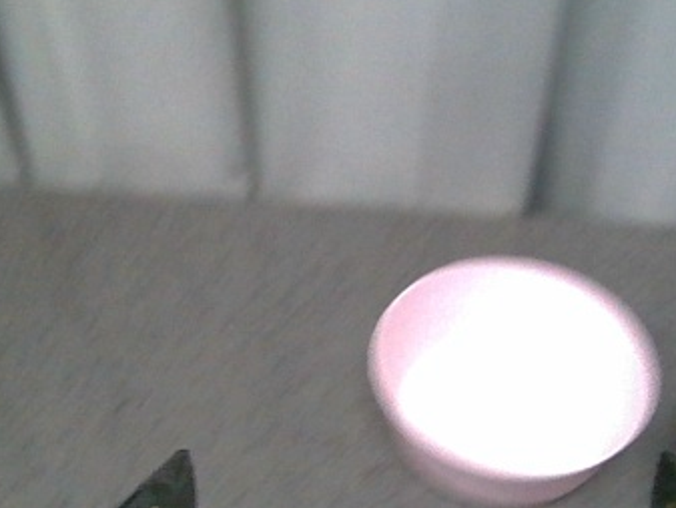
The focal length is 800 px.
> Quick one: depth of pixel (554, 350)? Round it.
Roughly 0.39 meters.
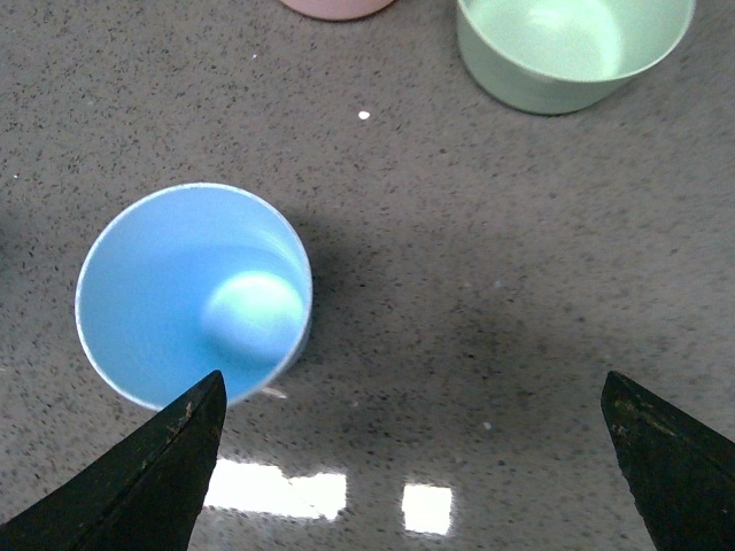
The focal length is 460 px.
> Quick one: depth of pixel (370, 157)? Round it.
Roughly 0.25 meters.
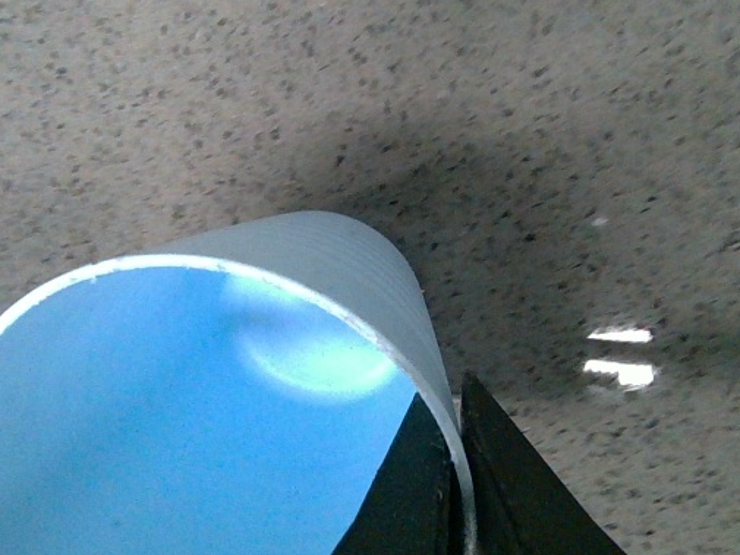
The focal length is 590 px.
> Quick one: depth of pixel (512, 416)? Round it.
Roughly 0.16 meters.
